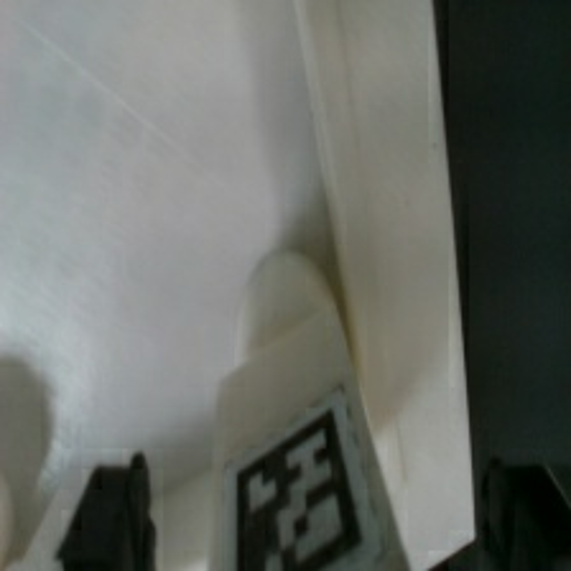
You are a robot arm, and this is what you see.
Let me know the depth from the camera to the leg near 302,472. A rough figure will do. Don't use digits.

seven centimetres

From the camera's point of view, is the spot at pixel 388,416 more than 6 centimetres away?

yes

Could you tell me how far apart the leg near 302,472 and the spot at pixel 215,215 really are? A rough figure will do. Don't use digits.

six centimetres

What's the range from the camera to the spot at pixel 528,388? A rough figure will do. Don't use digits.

fifteen centimetres

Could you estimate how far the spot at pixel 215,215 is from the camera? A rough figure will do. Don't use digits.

twelve centimetres

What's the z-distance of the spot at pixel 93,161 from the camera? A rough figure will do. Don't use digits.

twelve centimetres

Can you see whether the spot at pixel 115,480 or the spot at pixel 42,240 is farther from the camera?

the spot at pixel 42,240

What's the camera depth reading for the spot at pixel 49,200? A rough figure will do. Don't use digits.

twelve centimetres

